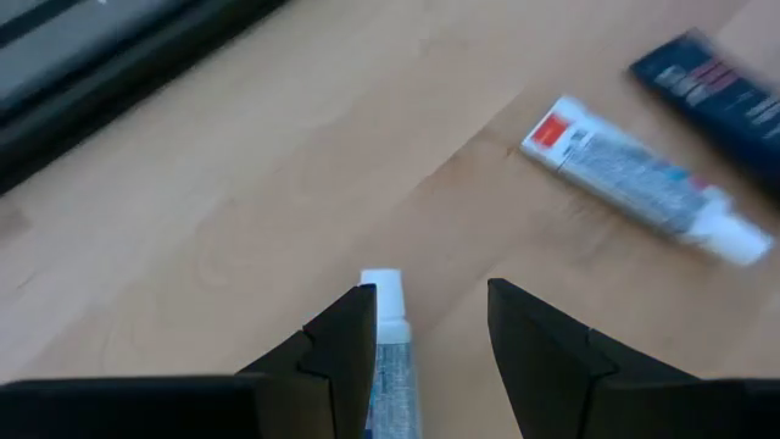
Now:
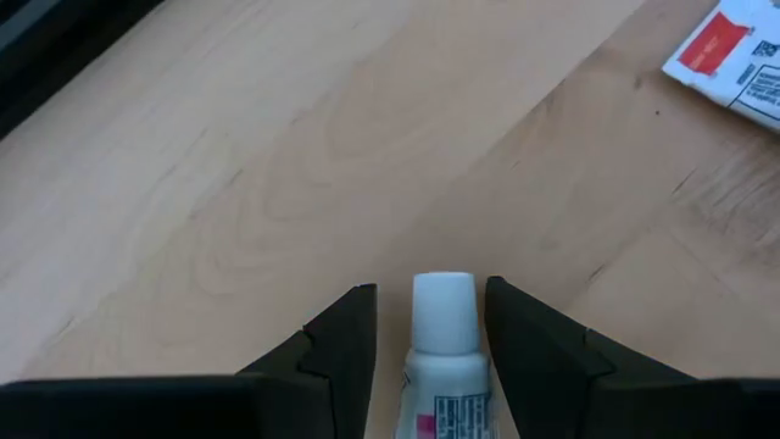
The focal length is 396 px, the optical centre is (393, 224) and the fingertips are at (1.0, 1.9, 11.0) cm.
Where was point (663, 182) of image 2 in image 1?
[523, 217]
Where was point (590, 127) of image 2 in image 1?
[478, 178]
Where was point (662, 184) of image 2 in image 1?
[522, 218]
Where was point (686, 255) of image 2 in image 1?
[539, 263]
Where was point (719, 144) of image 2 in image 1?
[555, 192]
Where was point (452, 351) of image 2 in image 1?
[387, 316]
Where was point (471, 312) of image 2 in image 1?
[400, 293]
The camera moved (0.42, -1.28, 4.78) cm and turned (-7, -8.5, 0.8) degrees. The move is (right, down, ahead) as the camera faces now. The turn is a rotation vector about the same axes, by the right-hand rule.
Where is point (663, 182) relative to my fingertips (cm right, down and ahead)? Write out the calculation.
Match in image 1: (523, 217)
Lens distortion: small
Without the rotation = (523, 217) rotated by (7, 8.5, -0.8) degrees = (593, 164)
Parallax in x = 593 - 663 = -70 px
Pixels from centre = 593 - 393 = 200 px
Depth = (focal length * move right - pixels from centre * move ahead) / parallax = (396 * 0.42 - 200 * 4.78) / (-70) = (166.32 - 956) / (-70) = -789.68 / (-70) = 11.3 cm
Right of the camera = (x - centre x) * depth / focal length = (663 - 393) * 11.3 / 396 = 7.7 cm
Down from the camera = (y - centre y) * depth / focal length = (182 - 224) * 11.3 / 396 = -1.2 cm
Offset = (right, down, depth) - fingertips = (7.7, -1.2, 11.3) - (1.0, 1.9, 11.0) = (6.7, -3.1, 0.3) cm
Between the fingers? no
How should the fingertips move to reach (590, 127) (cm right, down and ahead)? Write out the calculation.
Match in image 1: (478, 178)
Lens distortion: small
Without the rotation = (478, 178) rotated by (7, 8.5, -0.8) degrees = (544, 123)
Parallax in x = 544 - 590 = -46 px
Pixels from centre = 544 - 393 = 151 px
Depth = (focal length * move right - pixels from centre * move ahead) / parallax = (396 * 0.42 - 151 * 4.78) / (-46) = (166.32 - 721.78) / (-46) = -555.46 / (-46) = 12.1 cm
Right of the camera = (x - centre x) * depth / focal length = (590 - 393) * 12.1 / 396 = 6.0 cm
Down from the camera = (y - centre y) * depth / focal length = (127 - 224) * 12.1 / 396 = -3.0 cm
Offset = (right, down, depth) - fingertips = (6.0, -3.0, 12.1) - (1.0, 1.9, 11.0) = (5.0, -4.9, 1.1) cm
Between the fingers? no
